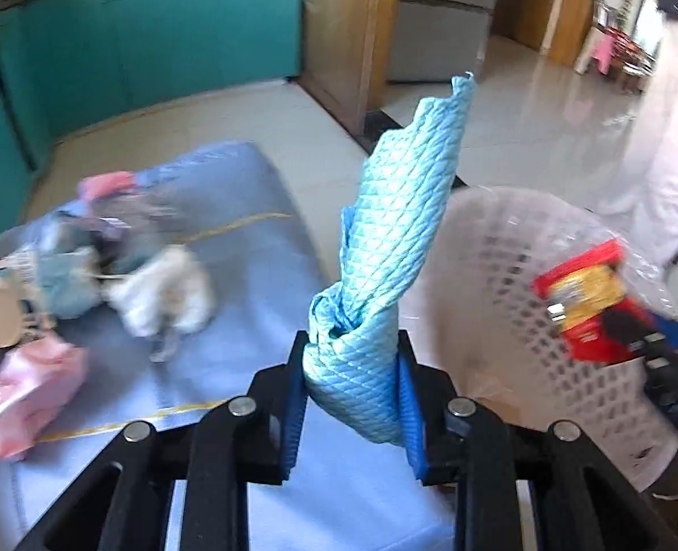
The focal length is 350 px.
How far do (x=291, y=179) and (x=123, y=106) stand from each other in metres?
0.97

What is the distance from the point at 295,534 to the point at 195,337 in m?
0.15

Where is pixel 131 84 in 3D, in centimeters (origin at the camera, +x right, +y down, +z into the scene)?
(-93.6, -82.6, 119.2)

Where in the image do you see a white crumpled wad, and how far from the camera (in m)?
(164, 287), 0.228 m

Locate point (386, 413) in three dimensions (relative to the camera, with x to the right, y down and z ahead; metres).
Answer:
(0.014, 0.043, 0.102)

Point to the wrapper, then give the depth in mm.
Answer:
[587, 298], 178 mm

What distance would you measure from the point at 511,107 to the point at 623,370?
189.2cm

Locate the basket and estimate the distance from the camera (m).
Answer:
[496,287], 0.366 m

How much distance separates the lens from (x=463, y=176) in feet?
3.76

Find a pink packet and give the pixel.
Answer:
[33,390]

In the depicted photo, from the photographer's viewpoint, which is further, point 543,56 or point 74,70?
point 543,56

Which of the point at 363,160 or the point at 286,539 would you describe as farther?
the point at 363,160

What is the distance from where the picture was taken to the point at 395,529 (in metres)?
0.16

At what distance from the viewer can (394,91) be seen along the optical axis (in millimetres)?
1575

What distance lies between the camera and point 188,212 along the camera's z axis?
32.0cm

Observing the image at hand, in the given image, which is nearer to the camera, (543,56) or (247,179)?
(247,179)

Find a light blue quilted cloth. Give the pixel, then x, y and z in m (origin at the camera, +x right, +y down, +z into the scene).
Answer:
[393, 252], at (0.014, -0.006, 0.089)

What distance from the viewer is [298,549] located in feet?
0.51

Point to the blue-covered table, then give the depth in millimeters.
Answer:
(262, 252), 289 millimeters

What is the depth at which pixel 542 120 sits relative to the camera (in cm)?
161.6

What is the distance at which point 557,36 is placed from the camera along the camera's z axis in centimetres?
273.8

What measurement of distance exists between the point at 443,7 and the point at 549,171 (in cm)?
97.7

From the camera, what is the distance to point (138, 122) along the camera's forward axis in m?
1.29
